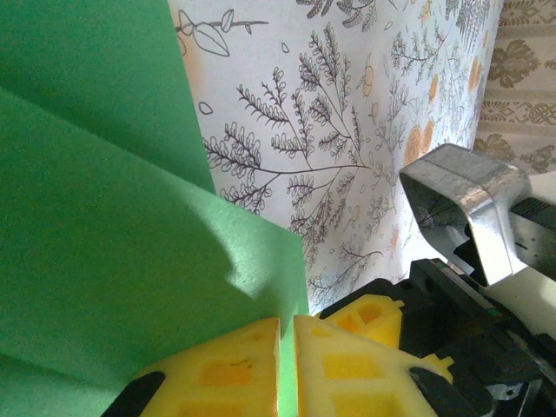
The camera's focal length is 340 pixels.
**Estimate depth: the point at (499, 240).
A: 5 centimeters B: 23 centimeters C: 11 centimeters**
C

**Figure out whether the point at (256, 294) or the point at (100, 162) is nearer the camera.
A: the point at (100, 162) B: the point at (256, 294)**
A

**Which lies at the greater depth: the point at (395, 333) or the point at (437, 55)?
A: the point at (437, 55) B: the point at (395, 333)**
A

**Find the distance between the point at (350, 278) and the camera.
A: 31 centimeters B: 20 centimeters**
B

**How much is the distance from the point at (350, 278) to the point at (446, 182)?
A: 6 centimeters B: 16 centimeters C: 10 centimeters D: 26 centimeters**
C

